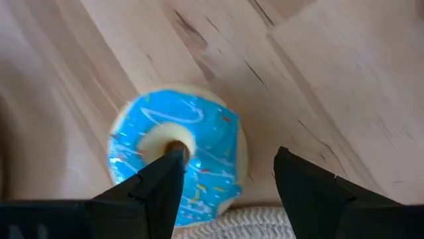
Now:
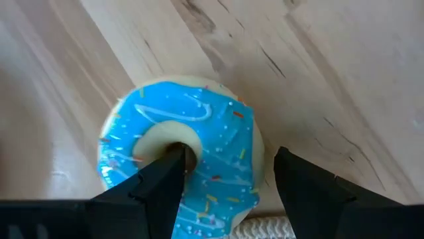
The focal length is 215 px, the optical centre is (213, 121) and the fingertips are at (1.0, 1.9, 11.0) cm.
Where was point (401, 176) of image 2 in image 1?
[365, 172]
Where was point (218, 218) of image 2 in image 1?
[206, 204]
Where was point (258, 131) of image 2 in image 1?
[242, 133]
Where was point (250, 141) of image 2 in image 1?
[235, 141]
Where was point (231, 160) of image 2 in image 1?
[219, 157]
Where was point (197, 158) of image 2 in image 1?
[190, 154]
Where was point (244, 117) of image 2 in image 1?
[230, 121]
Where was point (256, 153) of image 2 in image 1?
[240, 151]
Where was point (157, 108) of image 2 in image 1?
[159, 111]
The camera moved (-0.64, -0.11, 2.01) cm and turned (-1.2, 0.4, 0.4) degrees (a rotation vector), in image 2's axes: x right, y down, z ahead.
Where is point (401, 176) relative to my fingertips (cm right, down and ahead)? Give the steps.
Match in image 1: (365, 172)
Lens distortion: small
Corrected for the turn = (365, 172) rotated by (1.2, -0.4, -0.4) degrees = (362, 166)
Disparity in x = 362 - 401 = -39 px
Pixels from centre = 362 - 213 = 149 px
Depth = (focal length * move right - pixels from centre * move ahead) / disparity = (215 * (-0.64) - 149 * 2.01) / (-39) = (-137.6 - 299.49) / (-39) = -437.09 / (-39) = 11.2 cm
Right of the camera = (x - centre x) * depth / focal length = (401 - 213) * 11.2 / 215 = 9.8 cm
Down from the camera = (y - centre y) * depth / focal length = (176 - 121) * 11.2 / 215 = 2.9 cm
From the fingertips = (right, down, depth) - fingertips = (9.8, 2.9, 11.2) - (1.0, 1.9, 11.0) = (8.8, 1.0, 0.2) cm
If I closed now, would that point be between the fingertips? no
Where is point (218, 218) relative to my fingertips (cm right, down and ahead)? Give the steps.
Match in image 1: (206, 204)
Lens distortion: small
Corrected for the turn = (206, 204) rotated by (1.2, -0.4, -0.4) degrees = (205, 199)
Disparity in y = 199 - 218 = -19 px
Pixels from centre = 199 - 121 = 78 px
Depth = (focal length * move down - pixels from centre * move ahead) / disparity = (215 * (-0.11) - 78 * 2.01) / (-19) = (-23.65 - 156.78) / (-19) = -180.43 / (-19) = 9.5 cm
Right of the camera = (x - centre x) * depth / focal length = (218 - 213) * 9.5 / 215 = 0.2 cm
Down from the camera = (y - centre y) * depth / focal length = (218 - 121) * 9.5 / 215 = 4.3 cm
From the fingertips = (right, down, depth) - fingertips = (0.2, 4.3, 9.5) - (1.0, 1.9, 11.0) = (-0.8, 2.4, -1.5) cm
If I closed now, would that point be between the fingertips? maybe
